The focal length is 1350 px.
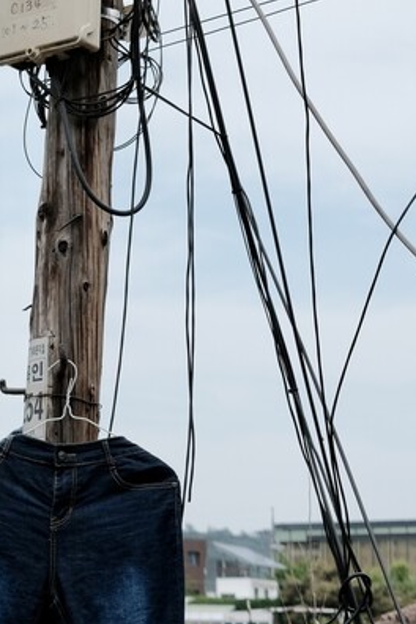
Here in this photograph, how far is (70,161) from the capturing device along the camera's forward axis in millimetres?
4399

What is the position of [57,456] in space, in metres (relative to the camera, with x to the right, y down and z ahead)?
(-0.45, 0.44, 4.04)

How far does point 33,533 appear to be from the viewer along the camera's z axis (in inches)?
156

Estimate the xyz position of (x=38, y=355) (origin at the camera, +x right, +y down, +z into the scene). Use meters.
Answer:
(-0.53, 0.14, 4.23)

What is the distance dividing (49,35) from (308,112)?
1.05 m

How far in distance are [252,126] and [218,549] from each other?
75876mm

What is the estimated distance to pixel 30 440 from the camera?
4055 millimetres

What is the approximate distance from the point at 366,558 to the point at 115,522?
32236 mm

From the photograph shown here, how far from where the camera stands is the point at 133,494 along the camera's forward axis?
400 cm

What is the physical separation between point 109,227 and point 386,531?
189 feet

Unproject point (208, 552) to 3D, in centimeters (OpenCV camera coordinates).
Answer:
(4, 1299, 7266)

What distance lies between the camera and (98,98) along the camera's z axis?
175 inches

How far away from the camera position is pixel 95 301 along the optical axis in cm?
430

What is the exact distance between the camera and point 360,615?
449 cm

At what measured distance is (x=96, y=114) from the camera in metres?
4.43

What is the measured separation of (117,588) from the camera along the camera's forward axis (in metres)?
3.94
